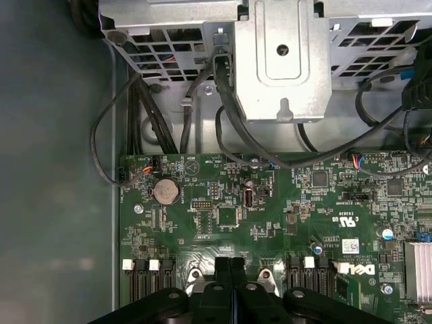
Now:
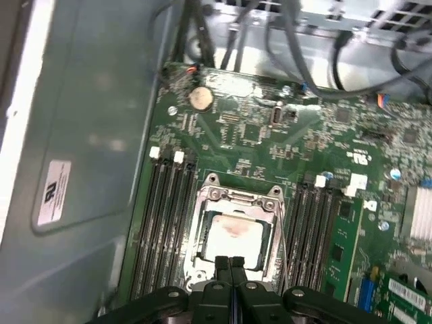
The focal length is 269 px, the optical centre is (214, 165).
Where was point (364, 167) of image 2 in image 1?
[353, 230]
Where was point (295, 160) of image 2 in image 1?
[279, 237]
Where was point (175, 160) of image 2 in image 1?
[151, 268]
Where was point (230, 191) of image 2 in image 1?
hidden
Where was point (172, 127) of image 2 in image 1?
[142, 227]
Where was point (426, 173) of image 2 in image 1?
[420, 223]
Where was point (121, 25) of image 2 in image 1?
[50, 172]
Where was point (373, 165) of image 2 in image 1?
[362, 226]
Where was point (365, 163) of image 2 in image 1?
[353, 225]
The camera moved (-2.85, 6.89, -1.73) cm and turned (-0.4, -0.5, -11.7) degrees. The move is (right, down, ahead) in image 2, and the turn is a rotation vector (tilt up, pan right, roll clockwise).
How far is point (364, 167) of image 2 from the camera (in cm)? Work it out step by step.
Match in image 1: (353, 230)
Lens distortion: small
With the camera's turn undone = (353, 230) rotated by (0.4, 0.5, 11.7) degrees = (340, 255)
Shift in y = 255 - 167 = 88 px
Pixels from centre = 255 - 165 = 90 px
Depth = (focal length * move down - pixels from centre * move ahead) / shift = (269 * 6.89 - 90 * (-1.73)) / 88 = (1853.41 - (-155.7)) / 88 = 2009.11 / 88 = 22.8 cm
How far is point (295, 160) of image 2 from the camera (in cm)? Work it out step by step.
Match in image 1: (279, 237)
Lens distortion: small
With the camera's turn undone = (279, 237) rotated by (0.4, 0.5, 11.7) degrees = (266, 247)
Shift in y = 247 - 160 = 87 px
Pixels from centre = 247 - 165 = 82 px
Depth = (focal length * move down - pixels from centre * move ahead) / shift = (269 * 6.89 - 82 * (-1.73)) / 87 = (1853.41 - (-141.86)) / 87 = 1995.27 / 87 = 22.9 cm
